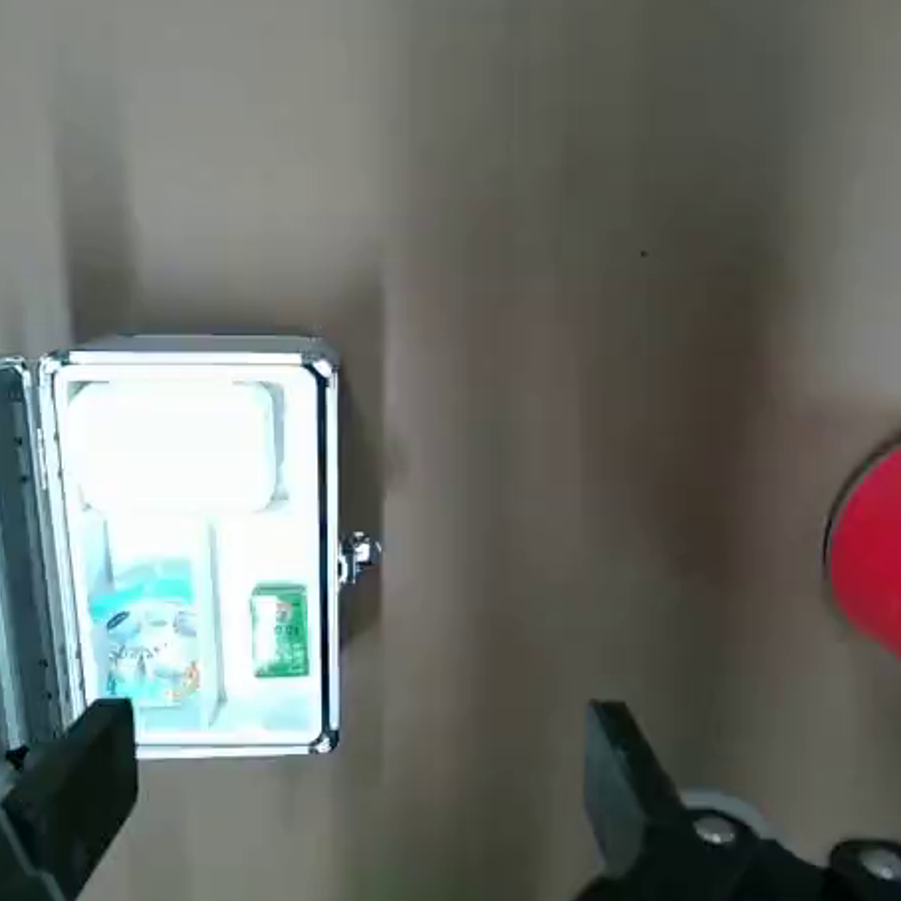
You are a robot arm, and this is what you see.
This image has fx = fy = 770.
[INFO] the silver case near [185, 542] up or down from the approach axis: down
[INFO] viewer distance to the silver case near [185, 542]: 47.5 cm
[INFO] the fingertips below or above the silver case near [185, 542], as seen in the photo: below
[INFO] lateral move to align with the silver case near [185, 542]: left by 13.3 cm
